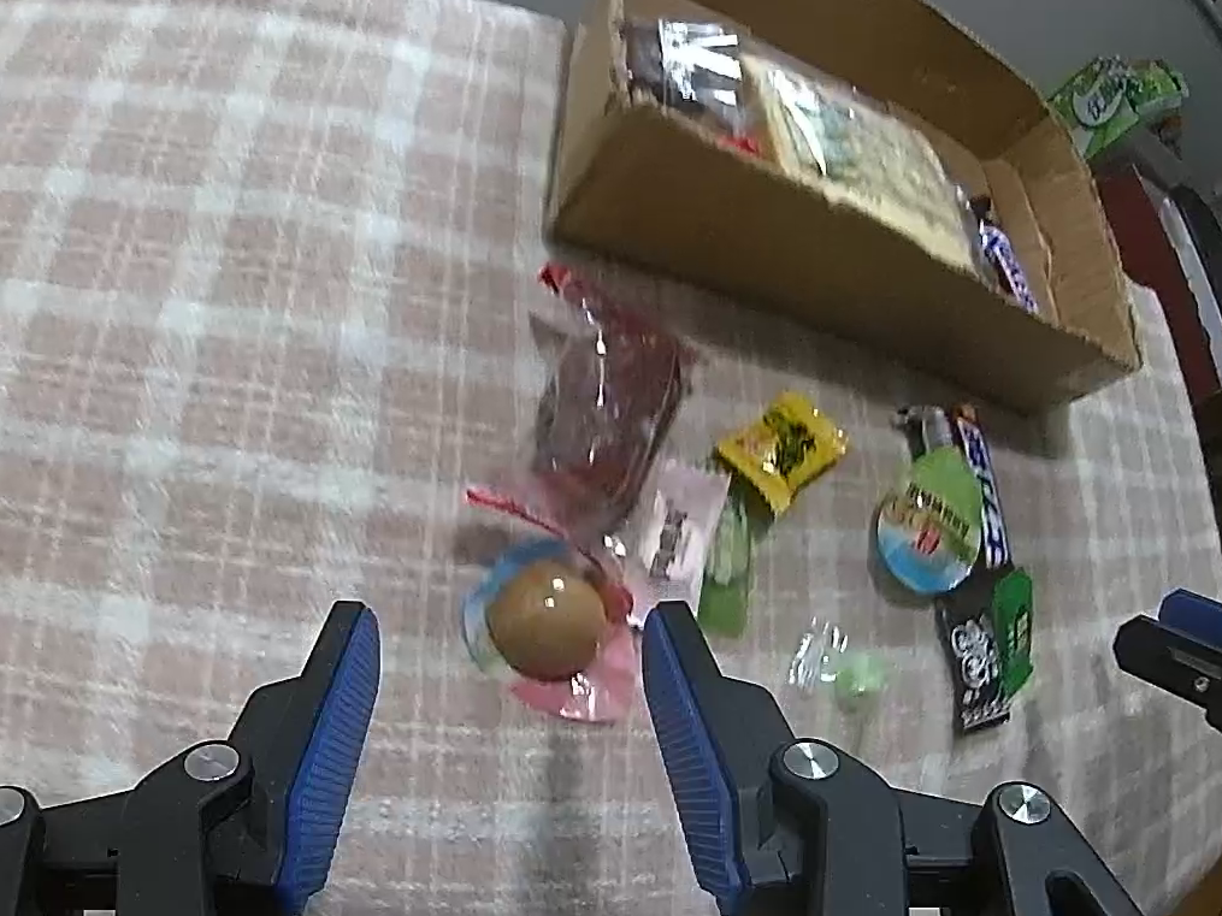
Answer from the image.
Moving a pointer leftward across the image, is the small yellow packet at [796, 441] reached after the brown egg at [548, 615]?
no
To crop away whatever lies beyond the brown egg at [548, 615], on the side opposite the small yellow packet at [796, 441], which edge of the image would you trim, left or right?
left
Reading the picture downward from its upper edge, which comes last, the small yellow packet at [796, 441] or the brown egg at [548, 615]?
the brown egg
